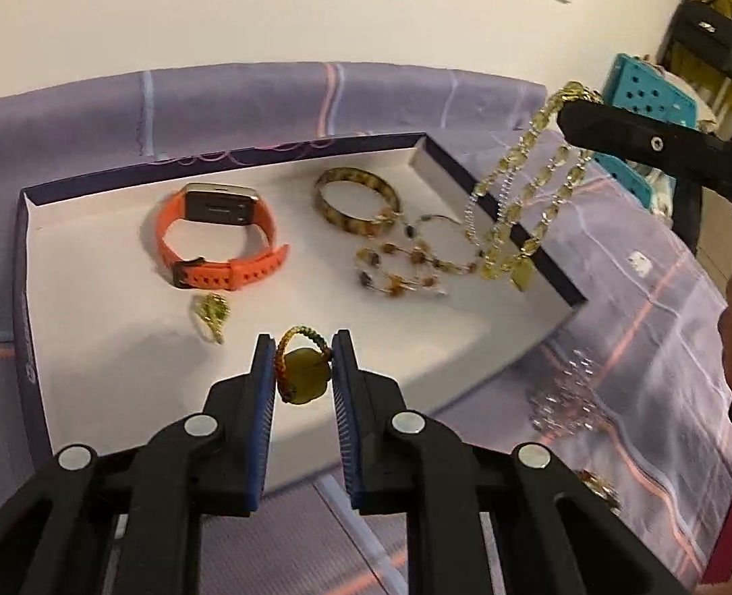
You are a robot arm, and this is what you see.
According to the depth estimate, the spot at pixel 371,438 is 3.3 inches from the camera.
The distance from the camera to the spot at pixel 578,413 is 8.9 inches.
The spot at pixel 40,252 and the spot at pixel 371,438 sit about 8.0 inches from each other.
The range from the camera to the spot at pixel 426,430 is 3.3 inches.
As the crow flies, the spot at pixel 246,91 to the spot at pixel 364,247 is 6.5 inches.
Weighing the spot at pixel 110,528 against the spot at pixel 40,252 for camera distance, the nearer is the spot at pixel 110,528.
